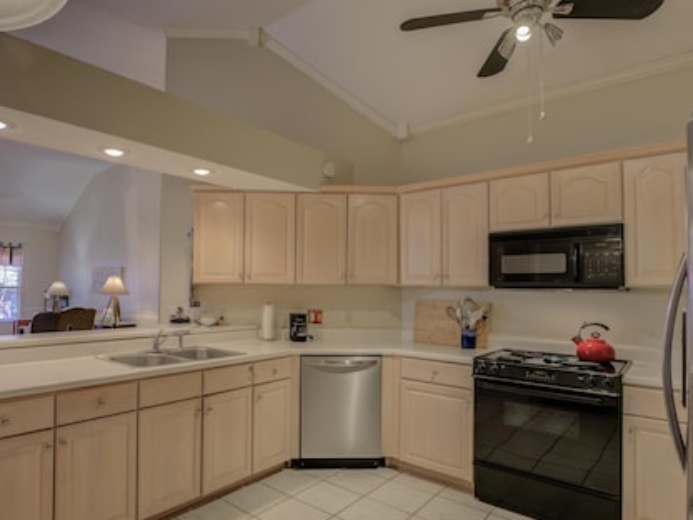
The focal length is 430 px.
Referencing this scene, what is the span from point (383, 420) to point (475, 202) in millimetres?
1772

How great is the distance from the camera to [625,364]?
287 centimetres

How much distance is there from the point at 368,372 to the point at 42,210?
25.2ft

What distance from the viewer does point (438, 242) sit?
357cm

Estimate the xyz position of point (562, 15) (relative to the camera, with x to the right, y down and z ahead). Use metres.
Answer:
(0.98, -1.13, 2.25)

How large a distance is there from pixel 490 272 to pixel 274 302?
1760 millimetres

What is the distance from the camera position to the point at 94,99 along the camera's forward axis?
6.67ft

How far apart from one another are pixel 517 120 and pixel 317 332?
95.8 inches

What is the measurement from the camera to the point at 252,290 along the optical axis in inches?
147

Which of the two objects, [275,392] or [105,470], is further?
[275,392]

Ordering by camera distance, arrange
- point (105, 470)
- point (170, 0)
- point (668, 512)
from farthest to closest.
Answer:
point (170, 0), point (668, 512), point (105, 470)

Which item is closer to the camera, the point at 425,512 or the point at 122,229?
the point at 425,512

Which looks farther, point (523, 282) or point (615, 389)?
point (523, 282)

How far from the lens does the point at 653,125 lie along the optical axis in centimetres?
337

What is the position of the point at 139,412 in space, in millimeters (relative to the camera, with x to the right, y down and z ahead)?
(-1119, 820, 2139)

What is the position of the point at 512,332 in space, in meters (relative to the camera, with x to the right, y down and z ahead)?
(1.25, 0.57, 3.58)

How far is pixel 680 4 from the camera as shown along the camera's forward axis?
9.48 feet

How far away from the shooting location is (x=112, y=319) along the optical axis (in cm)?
511

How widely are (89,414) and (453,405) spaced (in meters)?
2.27

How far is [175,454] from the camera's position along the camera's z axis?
7.59ft

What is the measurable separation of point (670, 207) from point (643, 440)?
4.38 feet

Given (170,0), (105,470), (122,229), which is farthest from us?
(122,229)

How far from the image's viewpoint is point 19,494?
5.44 feet
